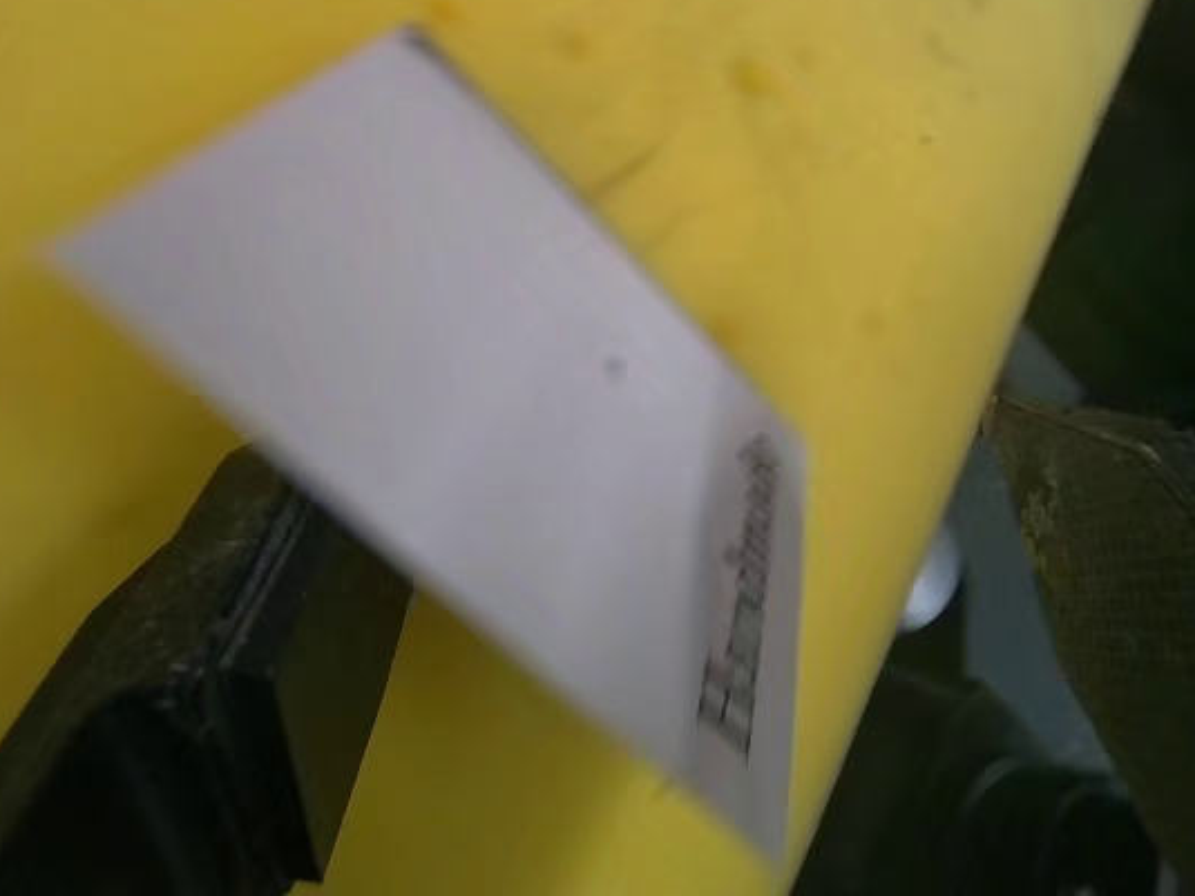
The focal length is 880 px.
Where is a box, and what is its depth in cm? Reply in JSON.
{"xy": [452, 430], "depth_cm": 7.5}
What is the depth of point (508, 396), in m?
0.08
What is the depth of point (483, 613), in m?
0.07
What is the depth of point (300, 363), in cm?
6.8
